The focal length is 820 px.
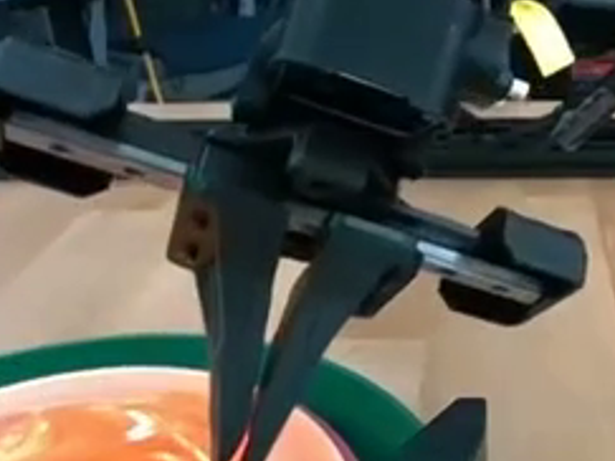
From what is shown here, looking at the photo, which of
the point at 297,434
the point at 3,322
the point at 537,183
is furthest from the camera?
the point at 537,183

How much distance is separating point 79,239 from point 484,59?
37.5cm

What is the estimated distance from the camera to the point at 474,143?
1.868ft

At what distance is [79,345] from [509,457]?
0.562 ft

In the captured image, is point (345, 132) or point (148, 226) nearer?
point (345, 132)

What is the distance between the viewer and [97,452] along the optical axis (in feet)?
0.92

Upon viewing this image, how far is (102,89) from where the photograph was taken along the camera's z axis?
0.793 ft

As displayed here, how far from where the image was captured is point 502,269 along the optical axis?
0.868 ft

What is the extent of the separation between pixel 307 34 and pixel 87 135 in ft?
0.23

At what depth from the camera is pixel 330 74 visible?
0.720 ft

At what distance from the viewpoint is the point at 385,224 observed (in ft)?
0.85

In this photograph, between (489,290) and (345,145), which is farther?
(489,290)

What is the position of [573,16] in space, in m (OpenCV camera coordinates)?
(0.273, -0.223, 0.824)

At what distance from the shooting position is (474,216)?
50.6 cm

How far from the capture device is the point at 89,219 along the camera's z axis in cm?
56.4

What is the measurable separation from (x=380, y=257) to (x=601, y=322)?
0.611 feet

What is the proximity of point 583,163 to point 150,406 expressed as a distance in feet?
1.18

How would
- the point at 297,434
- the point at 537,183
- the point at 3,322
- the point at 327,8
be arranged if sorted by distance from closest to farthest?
1. the point at 327,8
2. the point at 297,434
3. the point at 3,322
4. the point at 537,183

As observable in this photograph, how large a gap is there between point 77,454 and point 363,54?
159 mm

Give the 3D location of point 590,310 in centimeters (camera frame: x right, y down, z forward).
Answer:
(14.2, 4.0, 39.5)

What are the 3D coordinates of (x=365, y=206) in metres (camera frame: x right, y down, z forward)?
(0.018, -0.007, 0.255)

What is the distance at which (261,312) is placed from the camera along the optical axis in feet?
0.80

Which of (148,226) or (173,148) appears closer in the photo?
(173,148)
